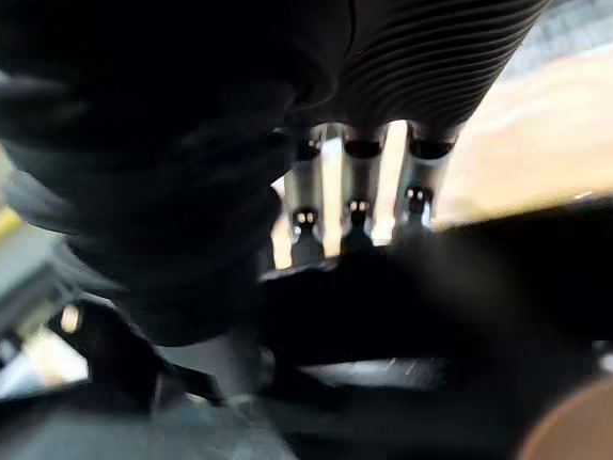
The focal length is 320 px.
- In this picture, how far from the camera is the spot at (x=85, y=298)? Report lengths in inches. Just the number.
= 6.7
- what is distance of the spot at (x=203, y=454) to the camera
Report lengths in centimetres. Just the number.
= 16.0
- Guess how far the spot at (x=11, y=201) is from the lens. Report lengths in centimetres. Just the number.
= 5.4
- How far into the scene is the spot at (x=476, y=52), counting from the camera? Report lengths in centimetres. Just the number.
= 7.5
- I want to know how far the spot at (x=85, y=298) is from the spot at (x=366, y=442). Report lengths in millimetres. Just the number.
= 158
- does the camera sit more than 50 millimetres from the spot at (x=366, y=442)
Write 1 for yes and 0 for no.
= 1
